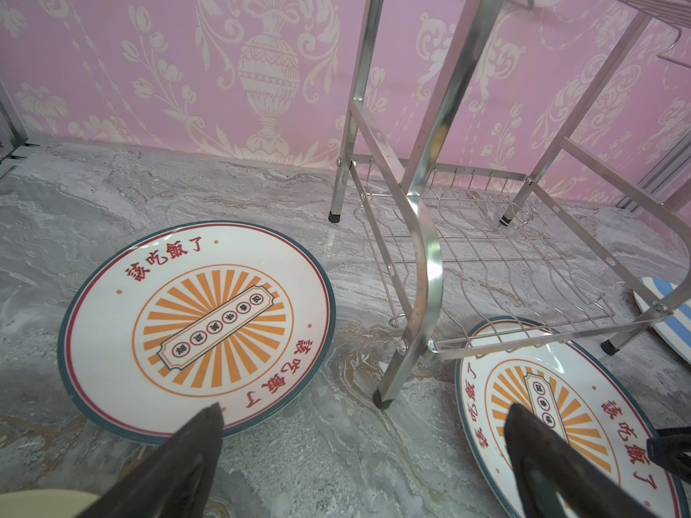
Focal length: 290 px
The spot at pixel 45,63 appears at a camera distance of 37.0cm.
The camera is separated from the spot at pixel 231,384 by 23.0cm.
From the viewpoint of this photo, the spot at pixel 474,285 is 37.2cm away.
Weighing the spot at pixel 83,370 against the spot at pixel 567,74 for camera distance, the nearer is the spot at pixel 83,370.
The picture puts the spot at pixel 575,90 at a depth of 48.4cm.
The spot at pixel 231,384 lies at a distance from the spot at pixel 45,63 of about 43.7cm.
